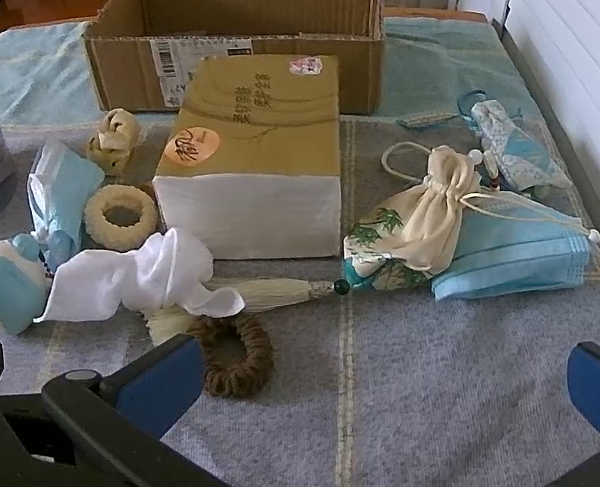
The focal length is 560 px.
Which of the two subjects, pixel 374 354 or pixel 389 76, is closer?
pixel 374 354

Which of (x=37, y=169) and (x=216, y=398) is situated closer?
(x=216, y=398)

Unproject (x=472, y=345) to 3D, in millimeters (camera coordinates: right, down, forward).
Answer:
(82, 51, 262)

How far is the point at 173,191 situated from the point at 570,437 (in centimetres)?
22.4

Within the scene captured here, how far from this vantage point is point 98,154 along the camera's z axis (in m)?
0.350

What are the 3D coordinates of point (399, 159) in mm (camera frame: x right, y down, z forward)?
(66, -56, 368)

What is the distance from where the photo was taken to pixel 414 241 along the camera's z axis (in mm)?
275

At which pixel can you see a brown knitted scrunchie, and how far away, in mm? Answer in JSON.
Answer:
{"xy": [240, 357], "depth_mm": 262}

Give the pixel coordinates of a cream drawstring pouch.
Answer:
(407, 227)

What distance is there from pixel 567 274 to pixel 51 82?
461 millimetres

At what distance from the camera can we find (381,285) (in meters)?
0.280

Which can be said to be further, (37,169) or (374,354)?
(37,169)

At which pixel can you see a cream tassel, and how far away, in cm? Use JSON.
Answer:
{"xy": [275, 295], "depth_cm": 28.6}

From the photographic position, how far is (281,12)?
0.485 m

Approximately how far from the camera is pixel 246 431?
0.240 metres

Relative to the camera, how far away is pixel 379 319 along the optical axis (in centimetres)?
28.3

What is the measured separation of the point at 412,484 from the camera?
0.215 m

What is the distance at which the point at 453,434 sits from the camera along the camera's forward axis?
231 mm

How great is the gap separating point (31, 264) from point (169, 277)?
0.271 feet

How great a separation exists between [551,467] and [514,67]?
376mm

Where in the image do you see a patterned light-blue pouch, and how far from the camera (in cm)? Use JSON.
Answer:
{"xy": [518, 147], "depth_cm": 32.3}
